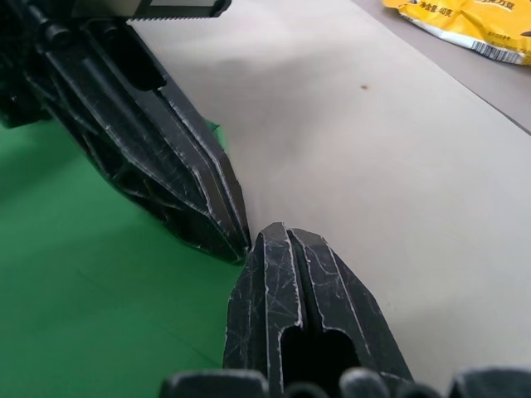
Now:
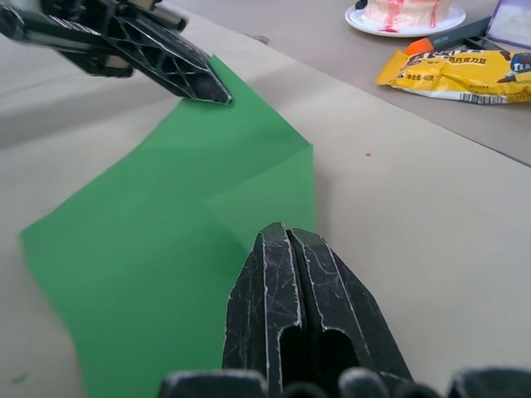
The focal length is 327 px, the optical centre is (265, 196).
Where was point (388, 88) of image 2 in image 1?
[395, 14]
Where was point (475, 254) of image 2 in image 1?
[478, 231]
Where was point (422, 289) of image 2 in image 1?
[419, 266]
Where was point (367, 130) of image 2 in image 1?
[367, 59]
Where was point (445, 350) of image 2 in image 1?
[441, 346]
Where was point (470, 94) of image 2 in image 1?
[485, 43]
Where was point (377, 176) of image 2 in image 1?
[375, 116]
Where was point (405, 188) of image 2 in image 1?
[406, 138]
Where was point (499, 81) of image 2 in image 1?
[523, 34]
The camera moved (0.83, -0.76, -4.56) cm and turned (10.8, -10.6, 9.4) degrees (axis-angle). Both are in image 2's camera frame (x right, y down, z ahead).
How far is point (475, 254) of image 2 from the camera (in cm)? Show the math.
Match in image 1: (478, 231)
Lens distortion: small
With the camera's turn undone = (478, 231) rotated by (-10.8, 10.6, -9.4) degrees = (596, 258)
Shift in x = 596 - 475 = 121 px
Pixels from centre = 596 - 265 = 331 px
Depth = (focal length · move right - pixels from centre · move ahead) / shift = (327 · 0.83 - 331 · (-4.56)) / 121 = (271.41 - (-1509.36)) / 121 = 1780.77 / 121 = 14.7 cm
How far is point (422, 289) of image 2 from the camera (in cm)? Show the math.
Match in image 1: (419, 266)
Lens distortion: small
With the camera's turn undone = (419, 266) rotated by (-10.8, 10.6, -9.4) degrees = (530, 310)
Shift in x = 530 - 422 = 108 px
Pixels from centre = 530 - 265 = 265 px
Depth = (focal length · move right - pixels from centre · move ahead) / shift = (327 · 0.83 - 265 · (-4.56)) / 108 = (271.41 - (-1208.4)) / 108 = 1479.81 / 108 = 13.7 cm
